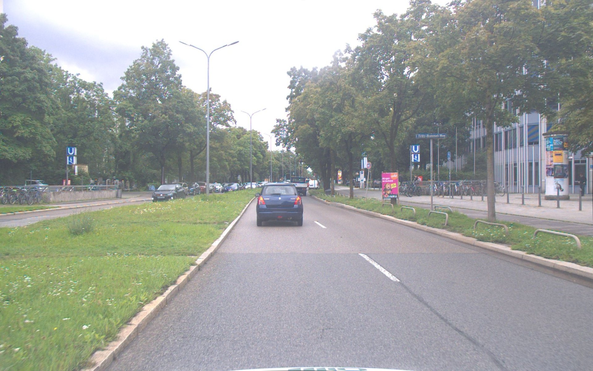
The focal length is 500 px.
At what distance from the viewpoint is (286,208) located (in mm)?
16949

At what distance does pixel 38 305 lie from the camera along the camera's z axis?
5.23 m

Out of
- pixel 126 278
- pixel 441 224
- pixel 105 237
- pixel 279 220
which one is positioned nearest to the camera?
pixel 126 278

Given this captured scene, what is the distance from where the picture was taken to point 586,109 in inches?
1266

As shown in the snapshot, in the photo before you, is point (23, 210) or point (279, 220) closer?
point (279, 220)

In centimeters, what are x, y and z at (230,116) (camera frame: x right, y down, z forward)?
(-1100, -969, 7700)

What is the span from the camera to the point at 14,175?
43.5 meters

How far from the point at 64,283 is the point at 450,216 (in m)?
15.7

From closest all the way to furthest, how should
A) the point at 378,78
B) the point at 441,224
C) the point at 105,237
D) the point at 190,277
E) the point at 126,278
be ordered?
the point at 126,278 → the point at 190,277 → the point at 105,237 → the point at 441,224 → the point at 378,78

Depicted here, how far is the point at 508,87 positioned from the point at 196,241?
9065 mm

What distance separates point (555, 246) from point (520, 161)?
4446cm

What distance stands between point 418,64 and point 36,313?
42.4ft

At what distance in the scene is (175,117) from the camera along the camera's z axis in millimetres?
58635

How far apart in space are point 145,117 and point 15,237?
163 feet

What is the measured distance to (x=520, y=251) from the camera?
35.1ft

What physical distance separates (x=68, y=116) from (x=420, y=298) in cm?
5710

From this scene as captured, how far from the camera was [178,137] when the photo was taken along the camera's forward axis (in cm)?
6033

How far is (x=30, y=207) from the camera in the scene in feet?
107

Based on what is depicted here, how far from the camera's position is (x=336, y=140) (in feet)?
112

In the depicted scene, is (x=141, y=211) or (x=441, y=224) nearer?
(x=441, y=224)

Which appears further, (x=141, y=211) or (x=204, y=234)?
(x=141, y=211)

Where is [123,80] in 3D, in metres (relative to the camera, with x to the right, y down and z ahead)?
(-22.02, -11.96, 61.68)

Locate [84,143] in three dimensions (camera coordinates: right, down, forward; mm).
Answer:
(-24617, -4156, 56561)
